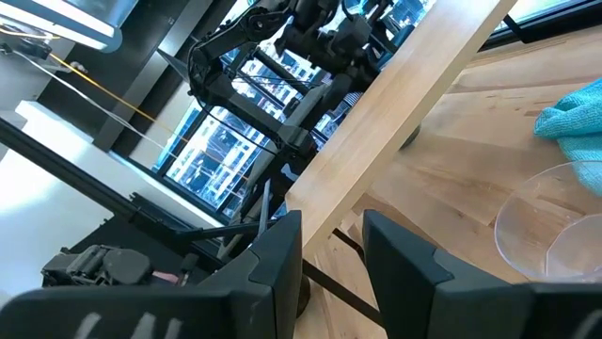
Quick check: how far is the spot at pixel x=55, y=72 from the spot at pixel x=83, y=119 in cm?
Answer: 50.2 centimeters
Let me know the depth of the spot at pixel x=71, y=181. Answer in cm.
Answer: 69.4 centimeters
between the spot at pixel x=455, y=253 and the spot at pixel x=148, y=31 which is further from camera
Answer: the spot at pixel x=148, y=31
Can you measure the spot at pixel x=148, y=31 to the spot at pixel x=490, y=55 in cm?
Answer: 361.7 centimeters
